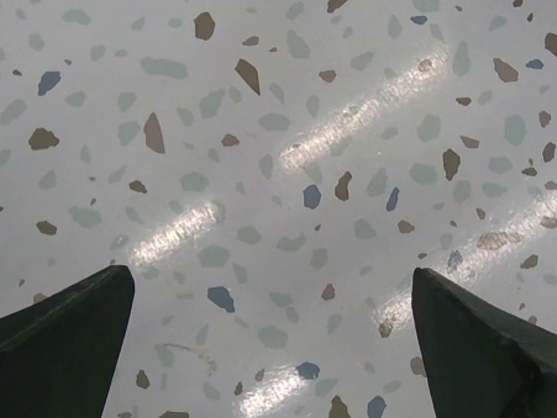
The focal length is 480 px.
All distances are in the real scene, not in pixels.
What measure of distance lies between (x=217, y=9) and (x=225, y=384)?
25.0cm

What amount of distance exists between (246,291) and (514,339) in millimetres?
242

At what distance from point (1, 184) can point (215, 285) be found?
15.6 cm

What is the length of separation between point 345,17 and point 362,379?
242mm

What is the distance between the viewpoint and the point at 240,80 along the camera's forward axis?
321mm

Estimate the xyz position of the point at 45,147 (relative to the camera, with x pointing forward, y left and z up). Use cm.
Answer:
(32.2, 15.5, 4.1)

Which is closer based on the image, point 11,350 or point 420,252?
point 11,350

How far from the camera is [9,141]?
323 mm

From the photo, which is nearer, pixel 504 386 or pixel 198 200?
pixel 504 386

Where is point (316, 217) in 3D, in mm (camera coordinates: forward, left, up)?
(319, -25, -6)

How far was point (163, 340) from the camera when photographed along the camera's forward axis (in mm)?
319

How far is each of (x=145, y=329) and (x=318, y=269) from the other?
0.394ft

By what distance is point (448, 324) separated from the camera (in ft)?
0.374

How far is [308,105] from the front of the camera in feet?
1.051

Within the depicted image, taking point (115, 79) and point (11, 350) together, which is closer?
point (11, 350)

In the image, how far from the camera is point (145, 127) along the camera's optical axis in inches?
12.67

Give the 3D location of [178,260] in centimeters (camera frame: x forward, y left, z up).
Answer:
(32.0, 6.6, -3.4)

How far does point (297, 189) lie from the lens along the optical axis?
32.0 cm

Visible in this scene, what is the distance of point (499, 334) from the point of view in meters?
0.090

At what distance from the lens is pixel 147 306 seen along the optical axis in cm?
32.0
